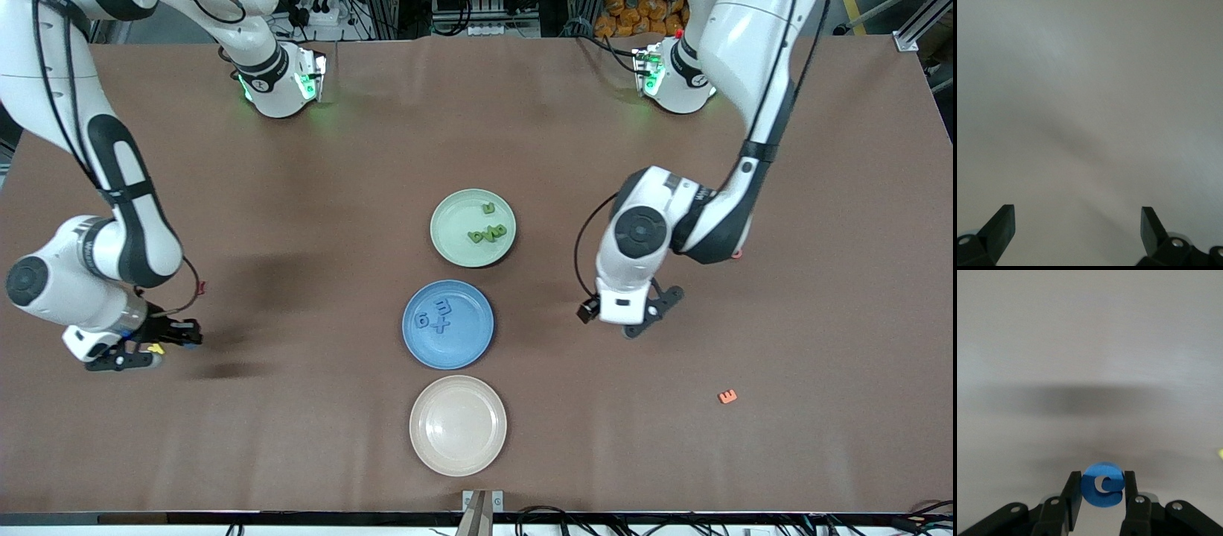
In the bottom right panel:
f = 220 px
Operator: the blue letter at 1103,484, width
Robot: 2.9 cm
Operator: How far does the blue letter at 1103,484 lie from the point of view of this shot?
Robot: 14.2 cm
